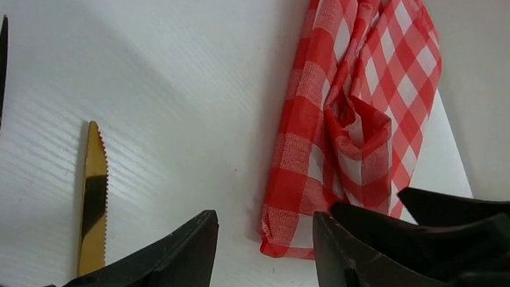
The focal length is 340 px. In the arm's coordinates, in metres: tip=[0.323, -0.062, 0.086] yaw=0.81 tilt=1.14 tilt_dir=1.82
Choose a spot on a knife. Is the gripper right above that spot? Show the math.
Knife: pixel (94, 191)
Where the gripper would land: (167, 206)
Error right in the image ≈ -0.043 m
Error up in the image ≈ 0.010 m
Image right, in the arm's axes = (cos(yaw), sin(yaw)) = (cos(0.81), sin(0.81)) = (0.689, 0.724)
Image up, in the arm's axes = (-sin(yaw), cos(yaw)) = (-0.724, 0.689)
Move = error right * image right + error up * image up = -0.043 * (0.689, 0.724) + 0.010 * (-0.724, 0.689) = (-0.037, -0.024) m
Target = tip + move = (0.323, -0.062) + (-0.037, -0.024) = (0.286, -0.086) m
Distance to move = sqrt((-0.037)^2 + (-0.024)^2) = 0.044 m
Lined up (within 0.02 m)? 0.044 >= 0.02, so no
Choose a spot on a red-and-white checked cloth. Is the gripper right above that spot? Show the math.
Red-and-white checked cloth: pixel (365, 75)
Where the gripper would land: (167, 206)
Error right in the image ≈ 0.197 m
Error up in the image ≈ 0.115 m
Image right, in the arm's axes = (cos(yaw), sin(yaw)) = (cos(0.81), sin(0.81)) = (0.689, 0.724)
Image up, in the arm's axes = (-sin(yaw), cos(yaw)) = (-0.724, 0.689)
Move = error right * image right + error up * image up = 0.197 * (0.689, 0.724) + 0.115 * (-0.724, 0.689) = (0.052, 0.222) m
Target = tip + move = (0.323, -0.062) + (0.052, 0.222) = (0.375, 0.160) m
Distance to move = sqrt(0.052^2 + 0.222^2) = 0.228 m
Lined up (within 0.02 m)? 0.228 >= 0.02, so no
